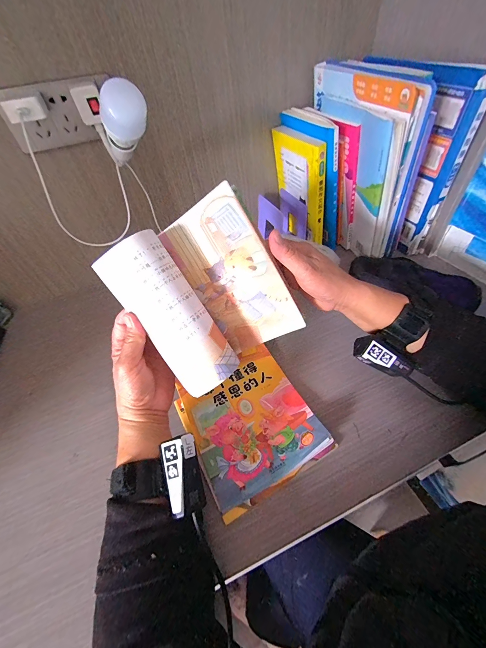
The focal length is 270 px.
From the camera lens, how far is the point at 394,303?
320 millimetres

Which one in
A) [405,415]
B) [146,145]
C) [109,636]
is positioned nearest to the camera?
[109,636]

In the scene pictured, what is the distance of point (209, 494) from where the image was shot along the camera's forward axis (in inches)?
12.27

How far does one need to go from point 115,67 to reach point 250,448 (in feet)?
1.900

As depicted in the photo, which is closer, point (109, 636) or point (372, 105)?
point (109, 636)

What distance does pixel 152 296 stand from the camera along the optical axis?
292mm

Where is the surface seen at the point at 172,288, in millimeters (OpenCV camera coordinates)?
(-79, -39, 298)

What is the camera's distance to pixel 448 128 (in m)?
0.404

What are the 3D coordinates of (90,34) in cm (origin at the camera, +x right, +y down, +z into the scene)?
(-21.0, -39.9, 36.7)

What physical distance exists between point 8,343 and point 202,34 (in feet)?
2.115

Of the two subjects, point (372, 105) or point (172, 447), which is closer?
point (172, 447)

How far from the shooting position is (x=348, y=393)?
38.0 cm

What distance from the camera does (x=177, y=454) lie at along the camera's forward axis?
0.858 feet

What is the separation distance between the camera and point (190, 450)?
0.268 meters

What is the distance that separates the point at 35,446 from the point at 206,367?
0.940ft

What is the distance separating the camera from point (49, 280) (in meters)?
0.566

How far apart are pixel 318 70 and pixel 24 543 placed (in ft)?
2.674

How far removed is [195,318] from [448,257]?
1.743ft

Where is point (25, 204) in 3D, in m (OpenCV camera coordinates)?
(-0.375, -0.207, 0.460)

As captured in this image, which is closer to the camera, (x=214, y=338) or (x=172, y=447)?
(x=172, y=447)

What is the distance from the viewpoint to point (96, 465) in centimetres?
35.3

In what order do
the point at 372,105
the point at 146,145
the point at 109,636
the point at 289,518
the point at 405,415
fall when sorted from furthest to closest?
the point at 146,145 → the point at 372,105 → the point at 405,415 → the point at 289,518 → the point at 109,636

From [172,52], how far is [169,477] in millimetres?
590
